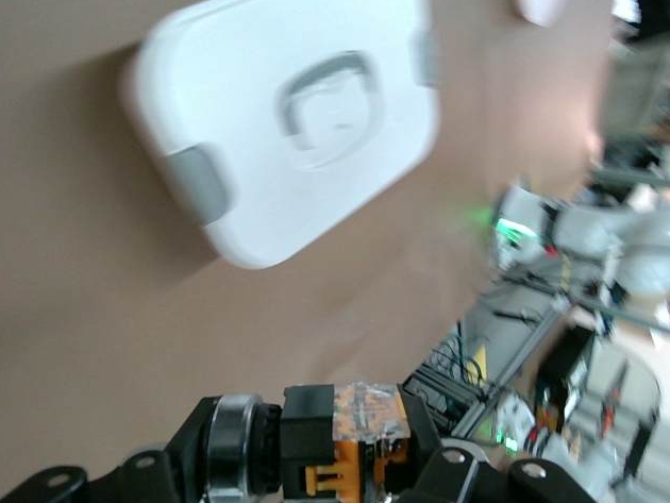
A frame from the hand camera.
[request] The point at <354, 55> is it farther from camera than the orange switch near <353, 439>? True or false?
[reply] true
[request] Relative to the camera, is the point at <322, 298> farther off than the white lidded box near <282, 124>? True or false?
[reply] true
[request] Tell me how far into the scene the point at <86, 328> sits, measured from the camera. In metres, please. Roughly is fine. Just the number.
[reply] 0.47
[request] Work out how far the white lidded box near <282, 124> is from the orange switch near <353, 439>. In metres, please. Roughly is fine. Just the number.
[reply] 0.33
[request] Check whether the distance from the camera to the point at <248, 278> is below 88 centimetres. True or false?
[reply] true
